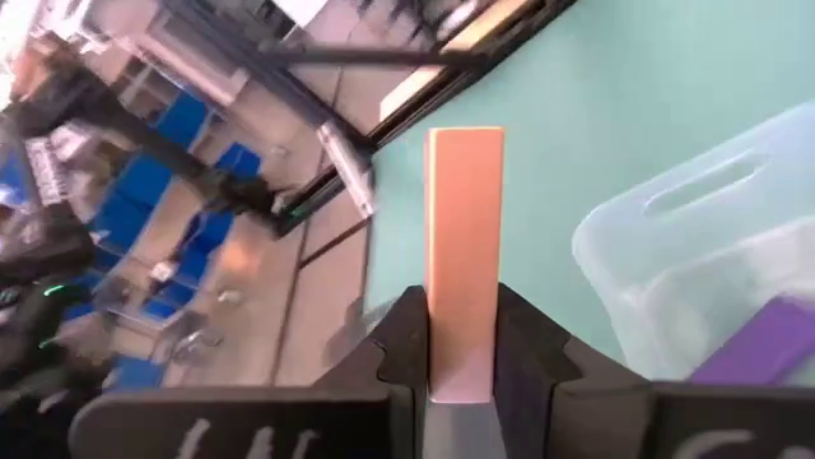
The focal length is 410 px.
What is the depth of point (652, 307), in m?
0.265
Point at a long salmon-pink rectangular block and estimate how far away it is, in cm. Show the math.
Position in the image: (465, 148)
Endpoints: (464, 129), (464, 402)
Size in pixels = 402 − 129 = 273 px
True size ≈ 5.8 cm
Depth = focal length × true size ÷ size in pixels = 410 × 5.8 ÷ 273 = 8.7 cm
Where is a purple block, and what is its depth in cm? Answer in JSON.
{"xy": [771, 346], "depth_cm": 20.2}
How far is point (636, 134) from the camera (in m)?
0.343
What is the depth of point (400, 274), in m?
0.485
